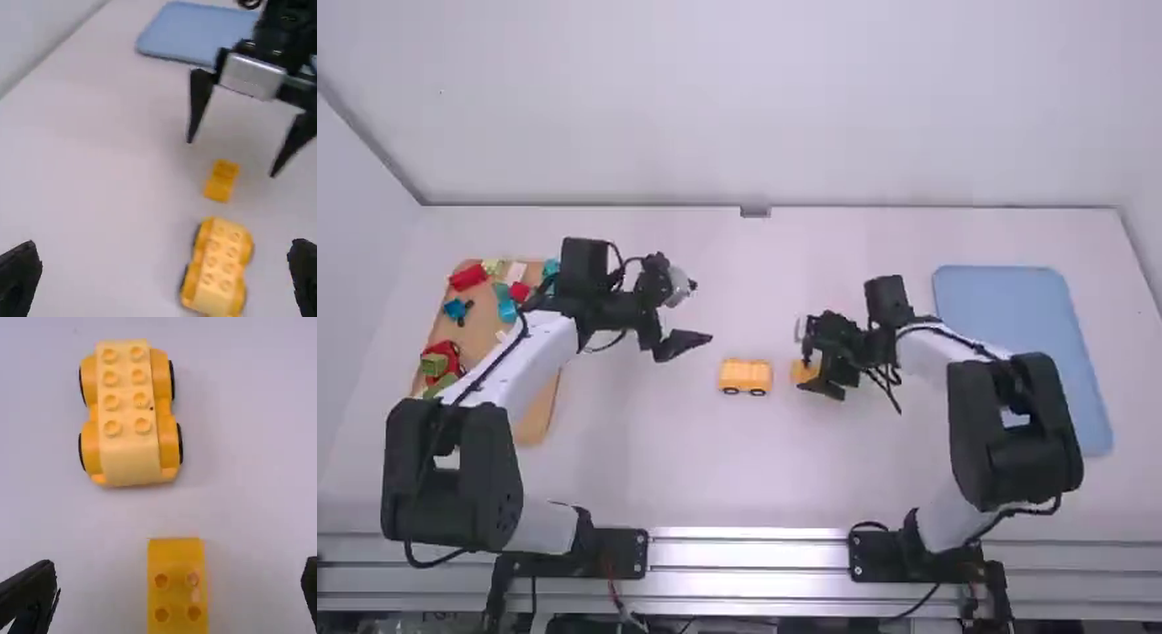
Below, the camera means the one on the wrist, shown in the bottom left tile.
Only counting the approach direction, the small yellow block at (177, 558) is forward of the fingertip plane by 3.4 centimetres.
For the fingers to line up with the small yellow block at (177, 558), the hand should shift 0.2 centimetres left.
